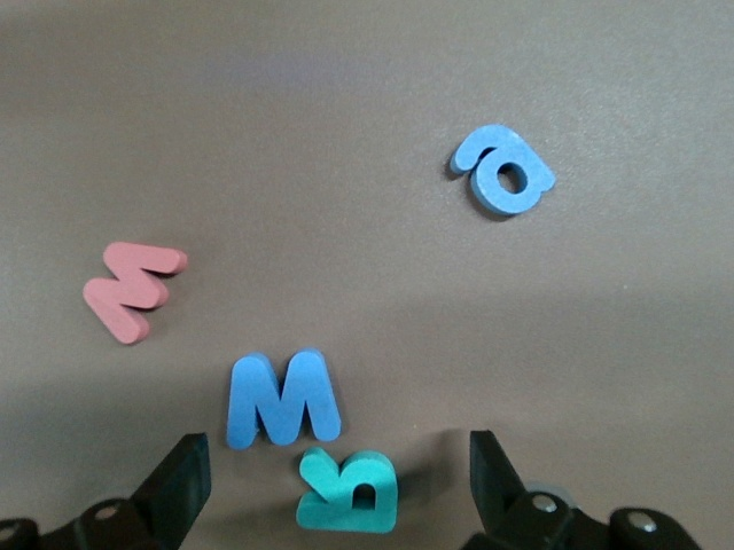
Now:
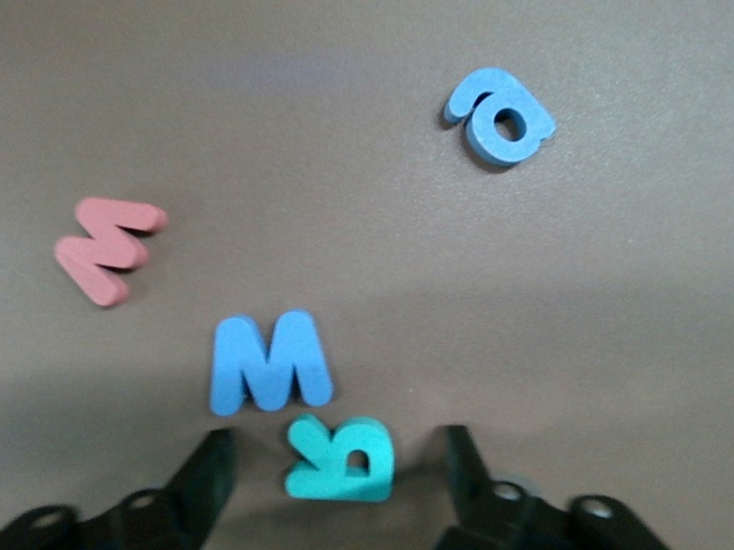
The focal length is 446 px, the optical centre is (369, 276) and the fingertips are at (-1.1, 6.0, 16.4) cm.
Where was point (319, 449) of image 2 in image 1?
[328, 482]
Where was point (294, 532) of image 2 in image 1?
out of view
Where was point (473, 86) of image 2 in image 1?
[477, 141]
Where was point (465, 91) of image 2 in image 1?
[470, 146]
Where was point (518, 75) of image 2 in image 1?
[520, 129]
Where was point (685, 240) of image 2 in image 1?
[677, 286]
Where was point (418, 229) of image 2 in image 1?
[424, 274]
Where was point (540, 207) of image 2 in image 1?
[540, 254]
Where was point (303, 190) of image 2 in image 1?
[316, 236]
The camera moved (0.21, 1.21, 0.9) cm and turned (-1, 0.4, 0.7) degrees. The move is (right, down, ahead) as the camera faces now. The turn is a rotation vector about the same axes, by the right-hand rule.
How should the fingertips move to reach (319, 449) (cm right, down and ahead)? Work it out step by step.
Match in image 1: (328, 482)
Lens distortion: small
Without the rotation = (328, 482) rotated by (1, -0.4, -0.7) degrees = (328, 473)
Shift in y = 473 - 449 = 24 px
Pixels from centre = 473 - 276 = 197 px
Depth = (focal length * move down - pixels from centre * move ahead) / shift = (446 * 1.21 - 197 * 0.9) / 24 = (539.66 - 177.3) / 24 = 362.36 / 24 = 15.1 cm
Right of the camera = (x - centre x) * depth / focal length = (319 - 369) * 15.1 / 446 = -1.7 cm
Down from the camera = (y - centre y) * depth / focal length = (449 - 276) * 15.1 / 446 = 5.9 cm
Offset = (right, down, depth) - fingertips = (-1.7, 5.9, 15.1) - (-1.1, 6.0, 16.4) = (-0.6, -0.1, -1.3) cm
Between the fingers? yes
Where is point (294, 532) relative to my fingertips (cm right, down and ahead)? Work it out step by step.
Match in image 1: out of view, so can't triangulate
Depth ≈ 15.0 cm
Right of the camera = (x - centre x) * depth / focal length = (294 - 369) * 15.0 / 446 = -2.5 cm
Down from the camera = (y - centre y) * depth / focal length = (532 - 276) * 15.0 / 446 = 8.6 cm
Offset = (right, down, depth) - fingertips = (-2.5, 8.6, 15.0) - (-1.1, 6.0, 16.4) = (-1.4, 2.6, -1.4) cm
Between the fingers? no
